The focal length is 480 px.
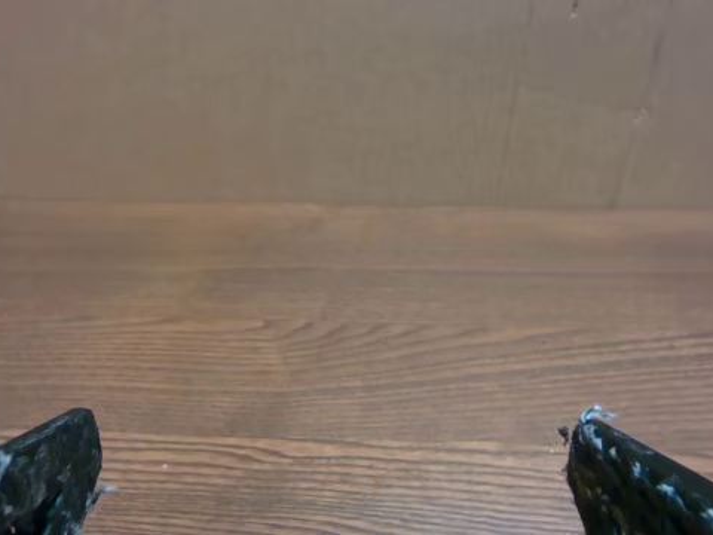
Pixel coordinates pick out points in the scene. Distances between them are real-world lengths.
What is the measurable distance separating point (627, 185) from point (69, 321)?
63.6 cm

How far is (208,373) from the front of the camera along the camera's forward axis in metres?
0.35

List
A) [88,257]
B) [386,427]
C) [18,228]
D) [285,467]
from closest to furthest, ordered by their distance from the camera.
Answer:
1. [285,467]
2. [386,427]
3. [88,257]
4. [18,228]

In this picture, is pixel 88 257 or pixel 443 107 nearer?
pixel 88 257

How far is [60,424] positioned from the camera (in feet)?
0.27

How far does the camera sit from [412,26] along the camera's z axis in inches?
20.75

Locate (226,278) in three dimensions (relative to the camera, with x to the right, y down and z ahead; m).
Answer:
(-0.126, 0.011, 0.464)

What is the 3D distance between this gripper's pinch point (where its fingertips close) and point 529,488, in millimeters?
223

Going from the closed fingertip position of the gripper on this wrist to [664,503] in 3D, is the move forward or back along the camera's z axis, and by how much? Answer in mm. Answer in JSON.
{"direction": "back", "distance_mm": 25}

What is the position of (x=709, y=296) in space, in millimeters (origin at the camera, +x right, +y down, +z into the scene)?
(320, 26, 443)

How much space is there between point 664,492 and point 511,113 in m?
0.56

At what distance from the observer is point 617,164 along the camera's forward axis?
0.60 meters

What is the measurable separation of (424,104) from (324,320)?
11.91 inches

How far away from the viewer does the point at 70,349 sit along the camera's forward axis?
0.37 metres

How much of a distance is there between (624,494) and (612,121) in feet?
1.94

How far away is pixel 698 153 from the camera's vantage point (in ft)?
1.93

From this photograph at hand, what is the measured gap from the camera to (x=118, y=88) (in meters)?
0.56

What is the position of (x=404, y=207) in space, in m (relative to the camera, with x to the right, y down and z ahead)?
(0.061, -0.076, 0.615)

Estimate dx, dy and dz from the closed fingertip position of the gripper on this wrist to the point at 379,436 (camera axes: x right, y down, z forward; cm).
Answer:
(1.8, 7.2, 20.8)

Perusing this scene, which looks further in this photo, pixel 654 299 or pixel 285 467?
pixel 654 299

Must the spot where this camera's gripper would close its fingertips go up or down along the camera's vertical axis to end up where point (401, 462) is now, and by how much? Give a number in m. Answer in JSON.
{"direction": "down", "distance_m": 0.082}

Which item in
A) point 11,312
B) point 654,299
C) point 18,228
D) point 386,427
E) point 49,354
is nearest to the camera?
point 386,427

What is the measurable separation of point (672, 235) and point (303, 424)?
47.8 cm

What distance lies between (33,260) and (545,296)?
51.3 cm

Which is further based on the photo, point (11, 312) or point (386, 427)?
point (11, 312)

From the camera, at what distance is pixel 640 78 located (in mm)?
548

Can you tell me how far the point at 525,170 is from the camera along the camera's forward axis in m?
0.60
